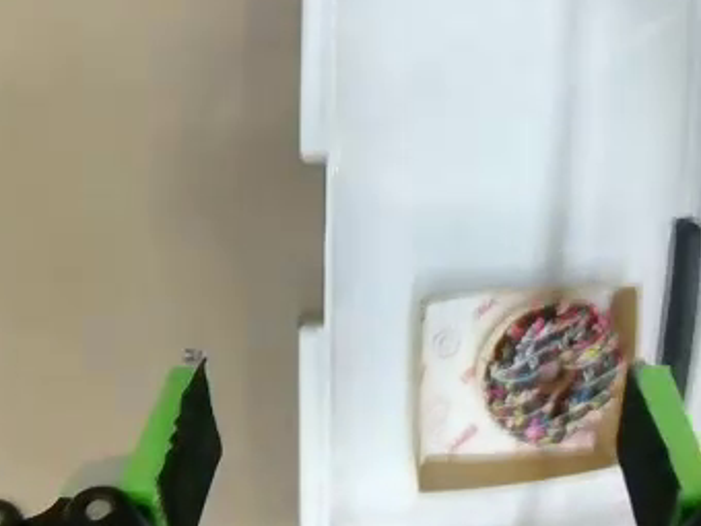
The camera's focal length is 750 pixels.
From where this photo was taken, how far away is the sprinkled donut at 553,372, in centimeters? The camera is 43.9 cm from the sprinkled donut at 553,372.
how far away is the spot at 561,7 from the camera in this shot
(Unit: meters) It's about 0.416 m away.
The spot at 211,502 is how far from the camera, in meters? Close to 0.481 m.
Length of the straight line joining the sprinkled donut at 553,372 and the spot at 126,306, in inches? Estimated: 10.3 in.
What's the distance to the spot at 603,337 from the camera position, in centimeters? About 43.9 cm from the camera.
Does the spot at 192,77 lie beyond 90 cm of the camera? no
